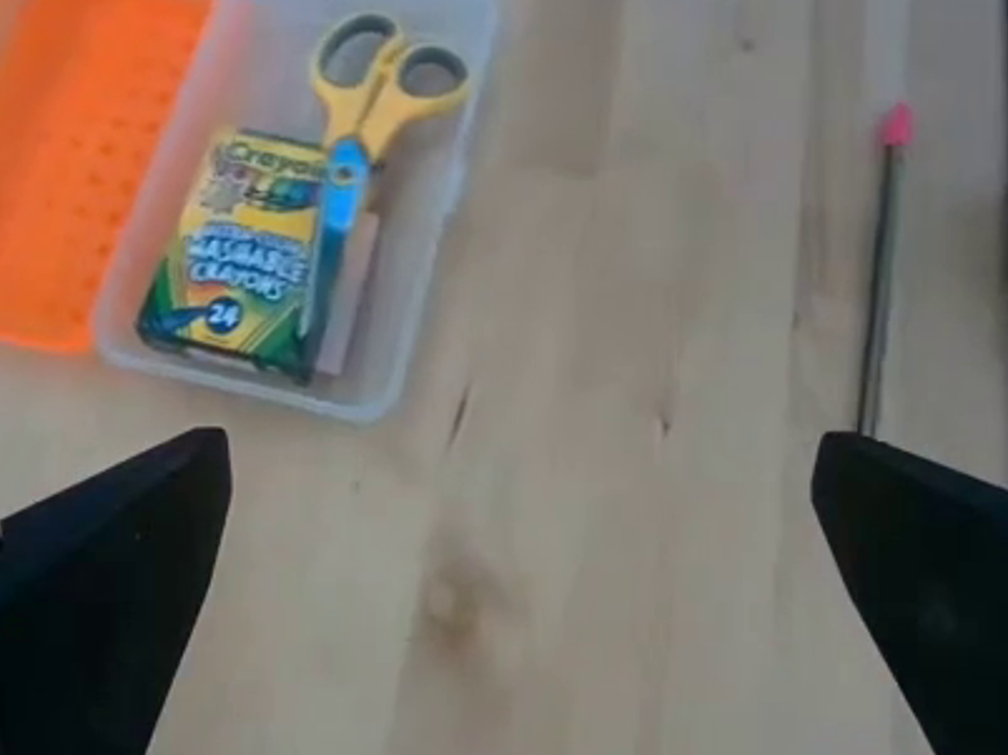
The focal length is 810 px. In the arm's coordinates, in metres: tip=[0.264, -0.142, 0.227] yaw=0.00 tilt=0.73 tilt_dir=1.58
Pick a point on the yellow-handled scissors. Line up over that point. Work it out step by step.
Yellow-handled scissors: at (377, 104)
Going straight down, the gripper lands at: (475, 603)
Gap right in the picture ≈ -0.043 m
Gap up in the picture ≈ 0.215 m
Picture right, in the arm's axes = (cos(yaw), sin(yaw)) = (cos(0.00), sin(0.00)) = (1.000, 0.000)
Picture up, in the arm's axes = (-sin(yaw), cos(yaw)) = (0.000, 1.000)
Move = gap right × picture right + gap up × picture up = -0.043 × (1.000, 0.000) + 0.215 × (0.000, 1.000) = (-0.043, 0.215) m
New position = tip + move = (0.264, -0.142) + (-0.043, 0.215) = (0.221, 0.073) m
Length of the move = √((-0.043)² + 0.215²) = 0.219 m
Lined up before moving (within 0.02 m)? 0.219 ≥ 0.02, so no
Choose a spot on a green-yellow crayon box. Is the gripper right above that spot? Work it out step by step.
Green-yellow crayon box: at (221, 307)
Going straight down, the gripper lands at: (475, 603)
Gap right in the picture ≈ -0.103 m
Gap up in the picture ≈ 0.112 m
Picture right, in the arm's axes = (cos(yaw), sin(yaw)) = (cos(0.00), sin(0.00)) = (1.000, 0.000)
Picture up, in the arm's axes = (-sin(yaw), cos(yaw)) = (0.000, 1.000)
Move = gap right × picture right + gap up × picture up = -0.103 × (1.000, 0.000) + 0.112 × (0.000, 1.000) = (-0.103, 0.112) m
New position = tip + move = (0.264, -0.142) + (-0.103, 0.112) = (0.161, -0.030) m
Length of the move = √((-0.103)² + 0.112²) = 0.152 m
Lined up (within 0.02 m)? 0.152 ≥ 0.02, so no
